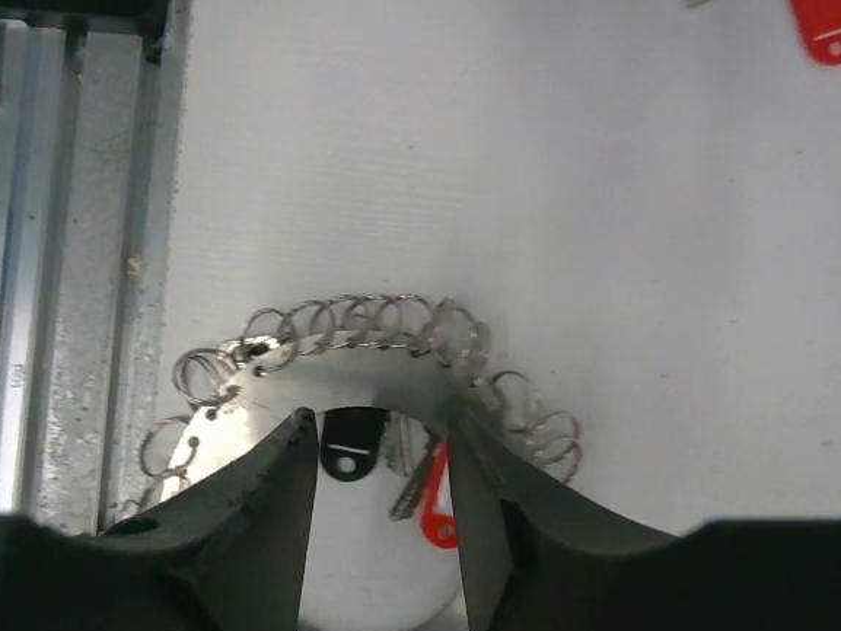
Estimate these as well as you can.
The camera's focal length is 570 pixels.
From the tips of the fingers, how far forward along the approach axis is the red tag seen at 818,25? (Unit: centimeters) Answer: 15.3 cm
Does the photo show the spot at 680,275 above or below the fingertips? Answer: above
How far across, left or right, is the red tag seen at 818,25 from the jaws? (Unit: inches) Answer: 6.5 in to the right
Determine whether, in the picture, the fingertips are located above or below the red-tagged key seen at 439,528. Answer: above
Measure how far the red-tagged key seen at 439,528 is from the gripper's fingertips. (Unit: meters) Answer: 0.077 m
